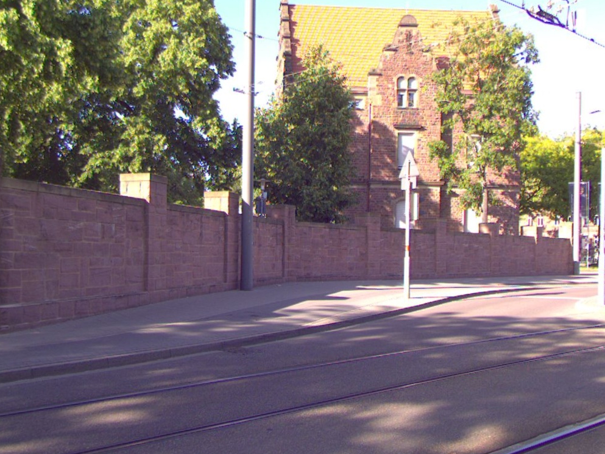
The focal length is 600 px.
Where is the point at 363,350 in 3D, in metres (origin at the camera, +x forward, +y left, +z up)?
(8.87, -0.88, -1.74)

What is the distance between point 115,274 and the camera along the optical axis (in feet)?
38.4

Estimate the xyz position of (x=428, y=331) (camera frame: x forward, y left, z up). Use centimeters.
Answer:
(1085, -221, -178)

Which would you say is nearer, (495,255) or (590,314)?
(590,314)

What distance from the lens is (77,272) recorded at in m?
10.6

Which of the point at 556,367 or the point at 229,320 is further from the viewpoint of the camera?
the point at 229,320

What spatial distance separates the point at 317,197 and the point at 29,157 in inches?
749

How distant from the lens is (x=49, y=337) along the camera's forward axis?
8.24 m

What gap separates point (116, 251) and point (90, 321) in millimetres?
2345

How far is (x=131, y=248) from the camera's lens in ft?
40.1

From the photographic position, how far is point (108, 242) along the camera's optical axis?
11.6 metres

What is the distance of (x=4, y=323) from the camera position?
345 inches

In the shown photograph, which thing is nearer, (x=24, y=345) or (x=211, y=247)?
(x=24, y=345)

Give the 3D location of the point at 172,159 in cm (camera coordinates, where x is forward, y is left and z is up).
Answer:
(3246, 712, 356)

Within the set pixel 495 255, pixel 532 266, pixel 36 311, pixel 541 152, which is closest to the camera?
pixel 36 311

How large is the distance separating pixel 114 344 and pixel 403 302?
8799mm

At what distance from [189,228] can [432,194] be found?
106 ft

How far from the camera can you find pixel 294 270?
860 inches

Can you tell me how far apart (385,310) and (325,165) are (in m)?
13.3

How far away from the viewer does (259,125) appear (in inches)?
1079

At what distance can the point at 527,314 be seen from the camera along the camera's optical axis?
1384 cm

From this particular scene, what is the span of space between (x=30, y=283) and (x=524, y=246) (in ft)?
98.8

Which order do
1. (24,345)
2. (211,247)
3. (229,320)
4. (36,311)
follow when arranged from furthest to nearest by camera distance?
1. (211,247)
2. (229,320)
3. (36,311)
4. (24,345)
